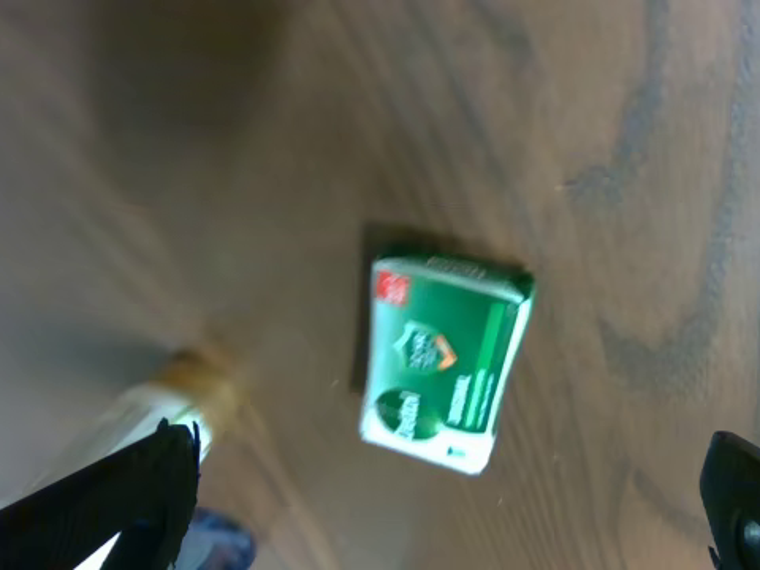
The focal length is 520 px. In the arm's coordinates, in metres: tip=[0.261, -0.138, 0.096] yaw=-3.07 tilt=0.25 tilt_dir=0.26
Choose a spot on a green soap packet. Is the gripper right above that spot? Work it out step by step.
Green soap packet: at (450, 301)
Spot straight below the gripper: (523, 247)
Offset right in the picture ≈ -0.020 m
Offset up in the picture ≈ -0.012 m
Picture right, in the arm's axes = (cos(yaw), sin(yaw)) = (cos(-3.07), sin(-3.07)) = (-0.997, -0.072)
Picture up, in the arm's axes = (-sin(yaw), cos(yaw)) = (0.072, -0.997)
Move = offset right × picture right + offset up × picture up = -0.020 × (-0.997, -0.072) + (-0.012) × (0.072, -0.997) = (0.019, 0.013) m
Goal = tip + move = (0.261, -0.138) + (0.019, 0.013) = (0.280, -0.125) m
Distance to move = √(0.019² + 0.013²) = 0.023 m
Lined up (within 0.02 m)? 0.023 ≥ 0.02, so no
